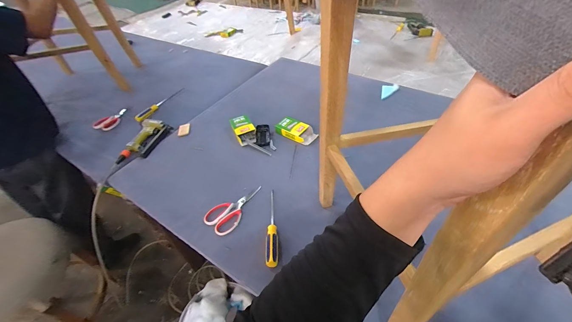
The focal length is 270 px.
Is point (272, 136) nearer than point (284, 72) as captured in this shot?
Yes

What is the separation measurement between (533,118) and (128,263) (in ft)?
6.013

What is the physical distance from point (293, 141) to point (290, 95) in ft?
1.273

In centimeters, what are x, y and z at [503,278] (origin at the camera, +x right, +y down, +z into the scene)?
(51.1, 27.5, 63.0)

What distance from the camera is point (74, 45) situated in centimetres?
146.6

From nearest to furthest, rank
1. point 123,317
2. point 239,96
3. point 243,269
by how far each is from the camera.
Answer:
point 243,269 → point 239,96 → point 123,317

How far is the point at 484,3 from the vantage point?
163 mm

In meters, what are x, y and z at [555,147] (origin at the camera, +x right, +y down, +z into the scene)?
(0.157, -0.008, 0.156)

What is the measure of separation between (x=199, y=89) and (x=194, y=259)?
1001 mm

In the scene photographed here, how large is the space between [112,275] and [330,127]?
159.1 centimetres

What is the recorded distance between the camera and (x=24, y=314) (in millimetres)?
937

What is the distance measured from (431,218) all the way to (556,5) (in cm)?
15.9

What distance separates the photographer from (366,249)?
0.763ft

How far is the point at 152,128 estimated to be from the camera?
114.2 centimetres

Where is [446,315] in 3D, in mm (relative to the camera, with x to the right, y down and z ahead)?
(344, 332, 576)

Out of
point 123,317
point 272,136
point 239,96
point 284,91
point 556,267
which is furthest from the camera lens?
point 123,317

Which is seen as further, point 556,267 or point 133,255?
point 133,255

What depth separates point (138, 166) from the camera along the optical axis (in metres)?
1.080

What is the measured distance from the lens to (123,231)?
179.3cm

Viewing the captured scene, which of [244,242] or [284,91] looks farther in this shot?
[284,91]

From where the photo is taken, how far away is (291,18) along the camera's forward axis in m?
2.187

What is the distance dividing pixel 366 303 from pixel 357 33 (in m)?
2.480

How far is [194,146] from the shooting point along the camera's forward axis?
1092 millimetres
